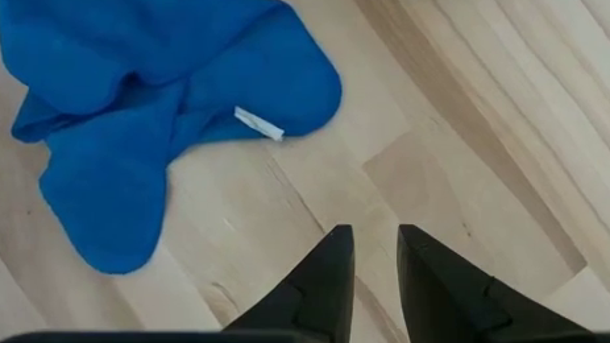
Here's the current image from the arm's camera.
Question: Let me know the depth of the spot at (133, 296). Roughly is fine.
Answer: 29 centimetres

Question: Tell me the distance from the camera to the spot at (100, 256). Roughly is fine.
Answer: 28 centimetres

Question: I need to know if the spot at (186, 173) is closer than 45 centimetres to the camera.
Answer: yes

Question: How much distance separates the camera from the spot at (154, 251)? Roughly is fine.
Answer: 29 centimetres

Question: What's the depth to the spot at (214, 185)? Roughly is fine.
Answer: 29 centimetres

